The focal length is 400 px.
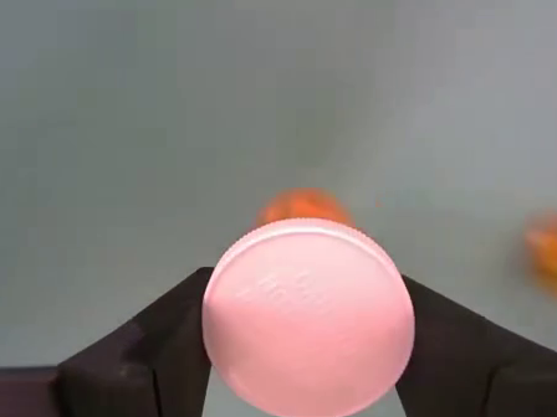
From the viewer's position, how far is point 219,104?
0.165 meters

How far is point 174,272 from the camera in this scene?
0.186 meters

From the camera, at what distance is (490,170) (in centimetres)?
18.4

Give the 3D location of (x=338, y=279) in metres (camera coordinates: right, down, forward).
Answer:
(0.011, 0.013, 0.073)

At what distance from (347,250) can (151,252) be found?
0.429 feet

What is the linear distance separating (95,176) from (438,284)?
168 millimetres

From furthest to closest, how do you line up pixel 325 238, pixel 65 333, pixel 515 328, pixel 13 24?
pixel 515 328, pixel 65 333, pixel 13 24, pixel 325 238

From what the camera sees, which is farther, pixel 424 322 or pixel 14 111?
pixel 14 111

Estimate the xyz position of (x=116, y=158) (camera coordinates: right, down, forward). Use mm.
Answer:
(-69, -21, 168)

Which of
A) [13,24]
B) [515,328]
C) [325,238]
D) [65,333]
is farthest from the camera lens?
[515,328]

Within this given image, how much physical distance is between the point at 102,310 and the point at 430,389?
6.41 inches

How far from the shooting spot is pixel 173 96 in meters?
0.162

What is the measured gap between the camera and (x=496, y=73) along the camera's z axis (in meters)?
0.172

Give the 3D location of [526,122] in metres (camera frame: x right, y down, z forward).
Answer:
(0.107, -0.037, 0.179)

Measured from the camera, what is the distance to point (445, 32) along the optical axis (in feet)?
0.541

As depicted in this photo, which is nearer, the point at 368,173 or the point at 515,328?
the point at 368,173

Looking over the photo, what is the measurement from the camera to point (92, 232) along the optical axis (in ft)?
0.579

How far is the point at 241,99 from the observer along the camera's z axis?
16.5 centimetres

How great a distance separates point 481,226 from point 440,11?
0.097 meters

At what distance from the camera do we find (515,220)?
0.634 feet

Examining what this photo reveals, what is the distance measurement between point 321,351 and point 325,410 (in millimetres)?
14

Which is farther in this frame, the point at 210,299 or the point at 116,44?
the point at 116,44
